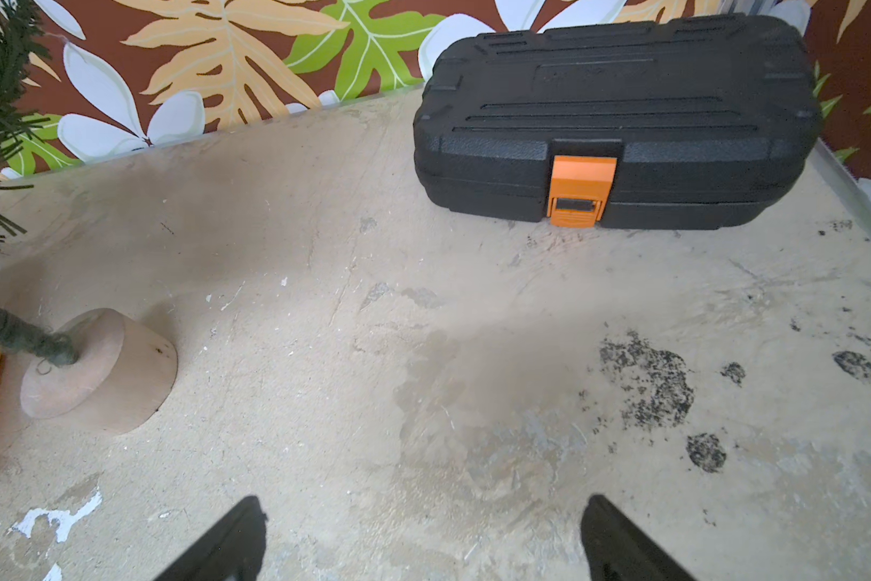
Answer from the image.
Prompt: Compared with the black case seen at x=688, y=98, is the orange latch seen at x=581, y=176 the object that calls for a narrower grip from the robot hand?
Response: yes

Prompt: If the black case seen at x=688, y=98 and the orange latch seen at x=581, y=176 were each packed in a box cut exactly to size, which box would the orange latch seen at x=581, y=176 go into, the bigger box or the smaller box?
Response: the smaller box

